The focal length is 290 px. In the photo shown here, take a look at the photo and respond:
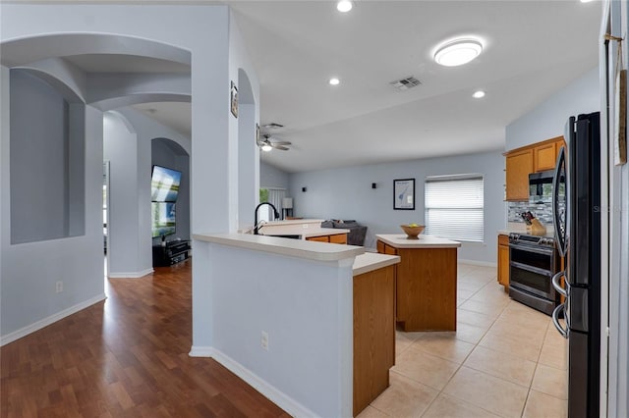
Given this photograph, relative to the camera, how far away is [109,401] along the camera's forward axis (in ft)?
5.81

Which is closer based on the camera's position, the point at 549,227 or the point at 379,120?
the point at 549,227

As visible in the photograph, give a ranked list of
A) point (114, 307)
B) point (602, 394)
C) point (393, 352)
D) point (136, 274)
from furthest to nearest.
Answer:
point (136, 274) > point (114, 307) > point (393, 352) > point (602, 394)

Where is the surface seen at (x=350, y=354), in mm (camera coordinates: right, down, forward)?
(187, 760, 1501)

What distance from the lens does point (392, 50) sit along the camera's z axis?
2.86 meters

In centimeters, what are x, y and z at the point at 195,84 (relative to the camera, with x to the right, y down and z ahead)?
(-96, -99, 231)

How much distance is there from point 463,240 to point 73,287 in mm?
6830

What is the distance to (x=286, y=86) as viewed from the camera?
12.3ft

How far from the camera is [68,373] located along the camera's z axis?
208 cm

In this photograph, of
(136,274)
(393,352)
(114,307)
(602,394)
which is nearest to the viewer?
(602,394)

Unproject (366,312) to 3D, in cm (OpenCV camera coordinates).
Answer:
(30, 60, 167)

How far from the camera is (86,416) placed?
1.65 metres

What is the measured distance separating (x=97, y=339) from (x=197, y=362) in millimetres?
1156

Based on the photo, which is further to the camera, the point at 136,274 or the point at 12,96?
the point at 136,274

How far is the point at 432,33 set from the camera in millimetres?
2580

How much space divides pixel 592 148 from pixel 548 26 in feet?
6.34

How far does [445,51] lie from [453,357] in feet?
8.96

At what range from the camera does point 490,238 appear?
19.7ft

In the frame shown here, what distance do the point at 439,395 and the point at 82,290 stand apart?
392 cm

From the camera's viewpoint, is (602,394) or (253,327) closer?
(602,394)

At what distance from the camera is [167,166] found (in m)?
6.70

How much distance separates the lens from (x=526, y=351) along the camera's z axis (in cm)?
241

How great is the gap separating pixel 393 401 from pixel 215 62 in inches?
107
